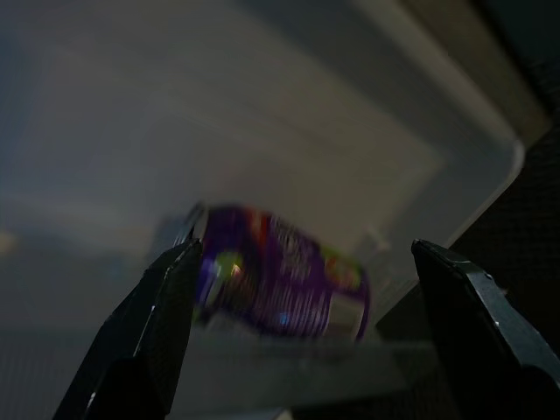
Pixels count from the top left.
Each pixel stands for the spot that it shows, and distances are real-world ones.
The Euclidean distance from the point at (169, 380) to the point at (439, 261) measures 7.3 cm.
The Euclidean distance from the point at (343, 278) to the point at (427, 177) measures 14.2 cm.
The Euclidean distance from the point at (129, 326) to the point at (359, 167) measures 24.8 cm.
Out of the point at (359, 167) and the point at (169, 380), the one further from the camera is the point at (359, 167).
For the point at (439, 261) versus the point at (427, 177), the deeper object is the point at (427, 177).
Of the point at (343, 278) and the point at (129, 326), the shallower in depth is the point at (129, 326).
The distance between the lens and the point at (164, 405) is 7.5 cm.
